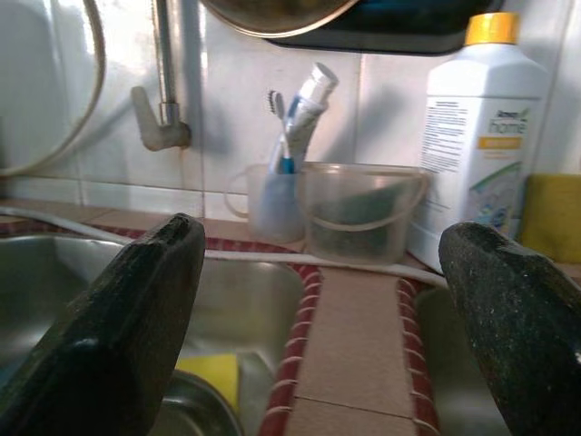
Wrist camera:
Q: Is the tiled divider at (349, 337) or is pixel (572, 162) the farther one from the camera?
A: Pixel (572, 162) is further.
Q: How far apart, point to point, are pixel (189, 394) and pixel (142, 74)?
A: Roughly 37.2 centimetres in a straight line.
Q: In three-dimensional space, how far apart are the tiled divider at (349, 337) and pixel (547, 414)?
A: They're about 19.9 centimetres apart.
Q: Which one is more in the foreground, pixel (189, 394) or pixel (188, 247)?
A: Looks like pixel (188, 247).
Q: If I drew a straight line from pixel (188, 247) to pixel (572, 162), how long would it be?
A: Roughly 44.7 centimetres in a straight line.
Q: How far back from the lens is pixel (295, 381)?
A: About 21.5 centimetres from the camera.
